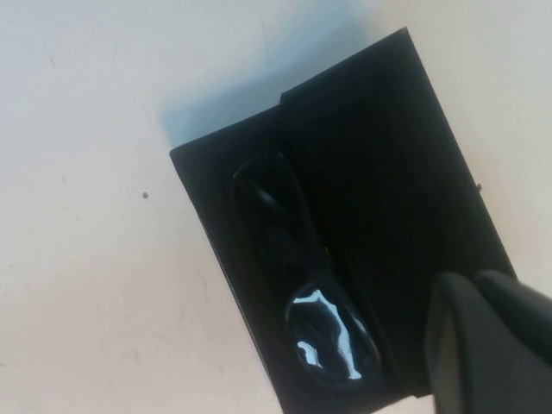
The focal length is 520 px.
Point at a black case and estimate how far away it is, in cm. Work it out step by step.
Position in the image: (363, 134)
Endpoints: (288, 92), (423, 394)
Apparent span = √((423 - 288)² + (394 - 92)²) = 331 px
True span ≈ 17.0 cm
Distance from the camera = focal length × true span / apparent span = 520 × 17.0 / 331 = 26.7 cm
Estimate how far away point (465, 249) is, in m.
0.252
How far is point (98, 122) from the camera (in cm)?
31.6
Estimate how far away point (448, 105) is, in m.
0.315
